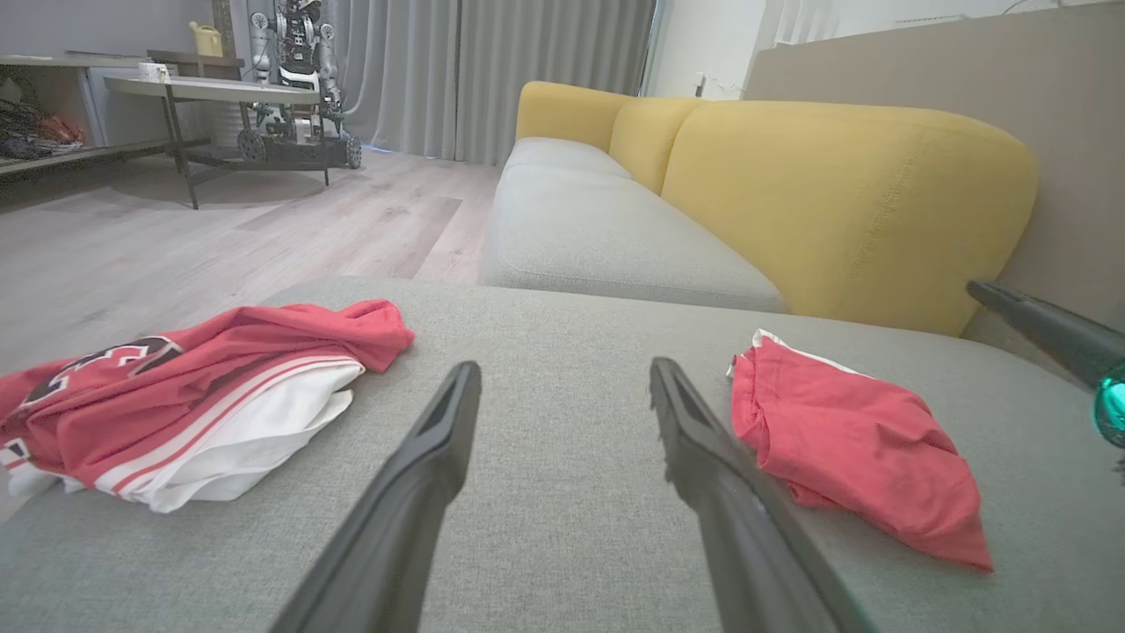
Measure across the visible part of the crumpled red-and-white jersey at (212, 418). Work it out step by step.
Actual span ≈ 10.1 cm
Endpoints: (187, 329), (236, 498)
Span in the image = √((236 - 187)² + (498 - 329)²) = 176 px
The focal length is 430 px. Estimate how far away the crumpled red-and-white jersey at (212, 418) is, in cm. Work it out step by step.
Depth = focal length · actual span / span in the image = 430 · 10.1 / 176 = 24.7 cm
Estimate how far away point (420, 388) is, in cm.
32.5
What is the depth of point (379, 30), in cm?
308.8
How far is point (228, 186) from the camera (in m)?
1.953
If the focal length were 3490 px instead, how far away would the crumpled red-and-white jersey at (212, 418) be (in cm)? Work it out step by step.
Depth = focal length · actual span / span in the image = 3490 · 10.1 / 176 = 200.3 cm
